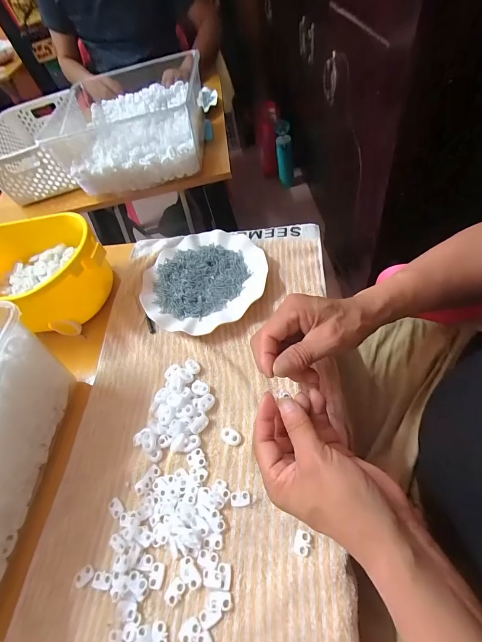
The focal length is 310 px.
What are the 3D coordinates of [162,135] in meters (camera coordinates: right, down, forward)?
(-0.162, -0.383, 0.629)

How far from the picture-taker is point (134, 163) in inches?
23.82

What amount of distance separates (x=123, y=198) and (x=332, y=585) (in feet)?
2.39

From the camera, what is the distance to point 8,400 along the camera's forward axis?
11.68 inches

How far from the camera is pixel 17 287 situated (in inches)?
18.90

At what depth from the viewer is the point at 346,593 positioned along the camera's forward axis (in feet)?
0.80

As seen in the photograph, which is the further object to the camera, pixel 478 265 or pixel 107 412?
pixel 107 412

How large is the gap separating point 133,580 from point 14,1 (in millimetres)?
1822

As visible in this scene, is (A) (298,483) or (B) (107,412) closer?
(A) (298,483)

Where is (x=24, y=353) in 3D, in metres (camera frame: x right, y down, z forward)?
(-0.223, 0.034, 0.315)

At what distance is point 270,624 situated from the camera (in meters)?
0.24

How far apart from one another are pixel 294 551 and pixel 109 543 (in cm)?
17.6

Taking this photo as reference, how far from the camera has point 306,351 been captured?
281 millimetres

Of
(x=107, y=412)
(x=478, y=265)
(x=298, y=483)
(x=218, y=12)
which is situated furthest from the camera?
(x=218, y=12)

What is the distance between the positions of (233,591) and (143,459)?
14.6 cm

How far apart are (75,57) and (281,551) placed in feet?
4.93

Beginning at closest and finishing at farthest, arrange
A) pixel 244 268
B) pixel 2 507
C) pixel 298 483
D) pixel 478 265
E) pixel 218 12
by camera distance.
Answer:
pixel 298 483 < pixel 2 507 < pixel 478 265 < pixel 244 268 < pixel 218 12

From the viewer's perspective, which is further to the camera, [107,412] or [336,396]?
[107,412]

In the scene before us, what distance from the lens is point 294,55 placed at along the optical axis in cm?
112.6

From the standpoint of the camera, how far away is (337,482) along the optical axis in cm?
21.4

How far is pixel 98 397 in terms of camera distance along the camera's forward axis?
1.285 ft

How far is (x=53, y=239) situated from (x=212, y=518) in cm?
47.4

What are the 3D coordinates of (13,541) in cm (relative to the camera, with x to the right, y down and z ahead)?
(-22.5, 21.8, 30.2)
